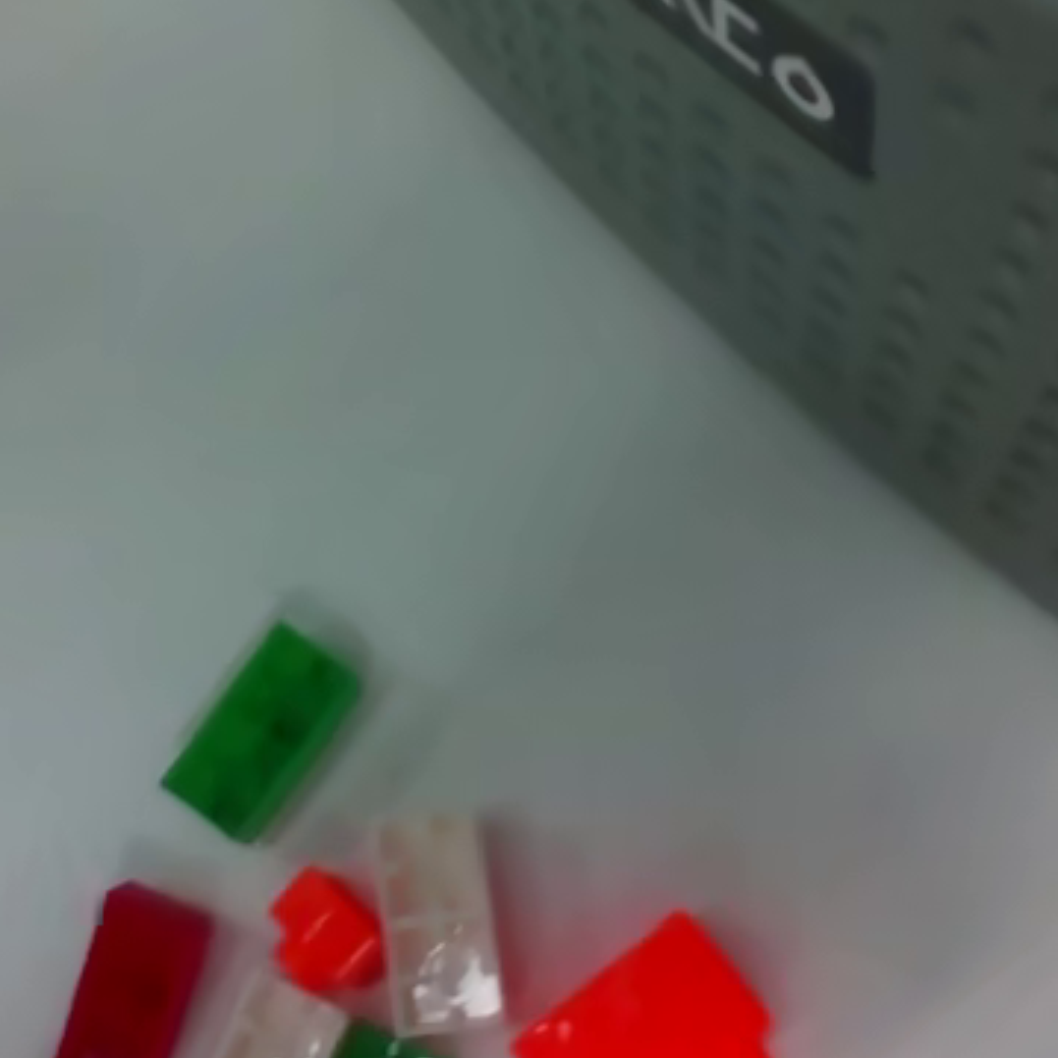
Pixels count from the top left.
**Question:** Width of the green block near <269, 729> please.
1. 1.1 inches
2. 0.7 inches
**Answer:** 2

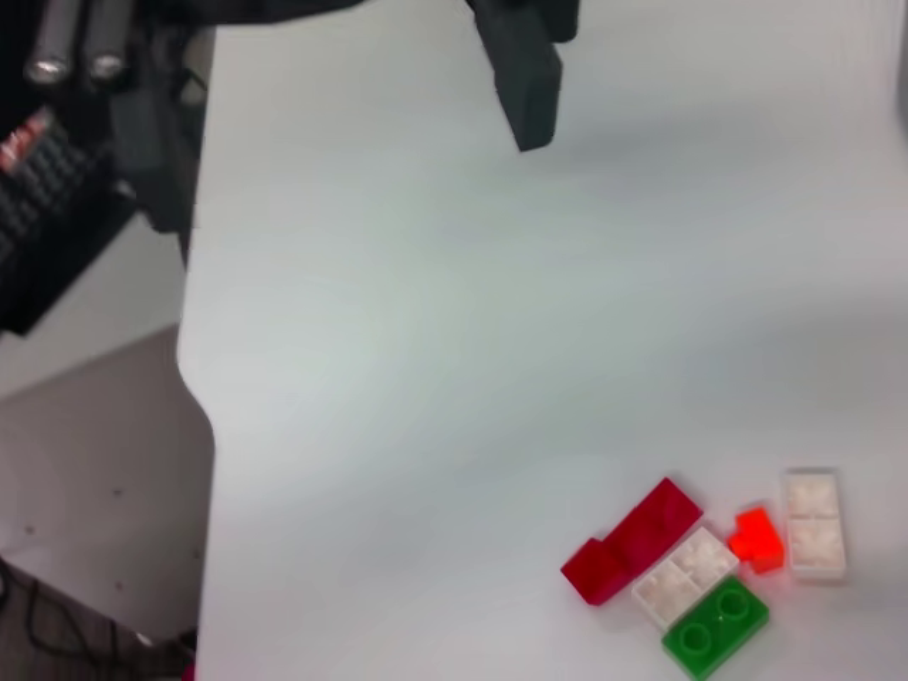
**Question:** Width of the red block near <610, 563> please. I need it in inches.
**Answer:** 0.6 inches

